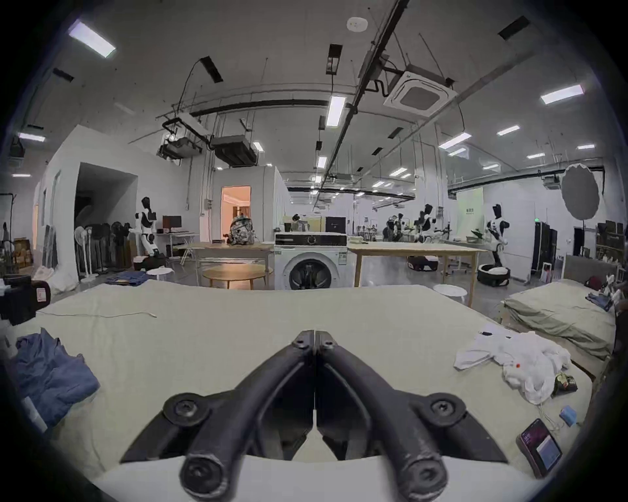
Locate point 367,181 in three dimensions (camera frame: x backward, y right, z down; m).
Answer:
(-8.474, 2.601, -3.423)

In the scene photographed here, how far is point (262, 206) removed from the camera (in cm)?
619.1

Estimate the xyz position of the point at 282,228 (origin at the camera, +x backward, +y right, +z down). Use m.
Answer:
(-6.747, -1.165, -0.814)

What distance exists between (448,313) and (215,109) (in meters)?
5.11

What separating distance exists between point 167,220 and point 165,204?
664 millimetres

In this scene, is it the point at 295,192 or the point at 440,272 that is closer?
the point at 440,272

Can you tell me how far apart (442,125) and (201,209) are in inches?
363.78

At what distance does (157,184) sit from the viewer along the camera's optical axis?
3923 mm

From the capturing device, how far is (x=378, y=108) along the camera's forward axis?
191.19 inches

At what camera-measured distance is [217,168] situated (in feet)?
19.24

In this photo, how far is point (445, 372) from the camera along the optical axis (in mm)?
310

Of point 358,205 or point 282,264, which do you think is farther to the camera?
point 358,205

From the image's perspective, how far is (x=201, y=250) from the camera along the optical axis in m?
1.54

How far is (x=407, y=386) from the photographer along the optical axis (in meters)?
0.30

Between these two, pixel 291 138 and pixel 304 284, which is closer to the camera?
pixel 304 284

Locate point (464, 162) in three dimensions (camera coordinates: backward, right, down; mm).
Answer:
(-6220, 7138, -4172)

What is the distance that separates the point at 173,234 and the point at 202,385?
553.5 cm

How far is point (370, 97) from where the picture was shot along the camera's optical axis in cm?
431.0

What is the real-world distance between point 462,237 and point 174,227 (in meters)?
8.12

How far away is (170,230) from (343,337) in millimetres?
5922

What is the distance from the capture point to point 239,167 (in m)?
5.94

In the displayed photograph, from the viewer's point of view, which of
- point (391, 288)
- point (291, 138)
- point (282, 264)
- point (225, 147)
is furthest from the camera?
point (291, 138)

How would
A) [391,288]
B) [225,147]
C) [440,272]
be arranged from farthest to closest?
[225,147] → [440,272] → [391,288]
